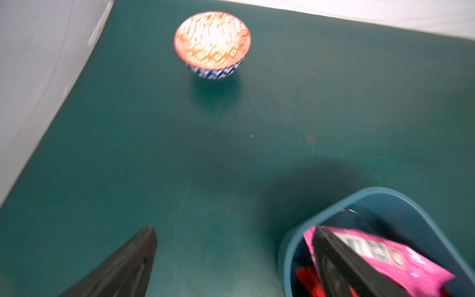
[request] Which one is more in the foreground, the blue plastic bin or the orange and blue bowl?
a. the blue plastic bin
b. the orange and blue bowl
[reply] a
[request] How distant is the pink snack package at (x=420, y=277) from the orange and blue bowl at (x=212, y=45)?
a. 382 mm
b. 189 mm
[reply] a
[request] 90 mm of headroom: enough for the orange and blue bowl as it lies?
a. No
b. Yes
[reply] b
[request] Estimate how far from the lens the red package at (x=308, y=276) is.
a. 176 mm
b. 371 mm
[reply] a
